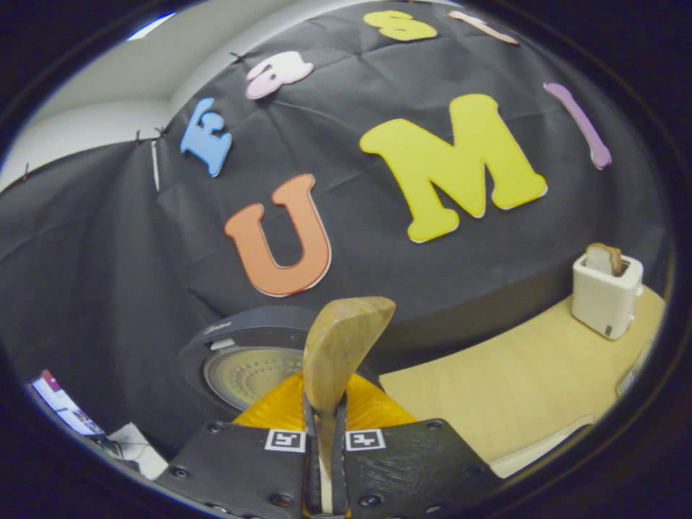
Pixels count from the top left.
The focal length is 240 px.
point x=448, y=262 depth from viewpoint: 50.1cm
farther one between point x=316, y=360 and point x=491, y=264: point x=491, y=264
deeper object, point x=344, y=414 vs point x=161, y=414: point x=161, y=414
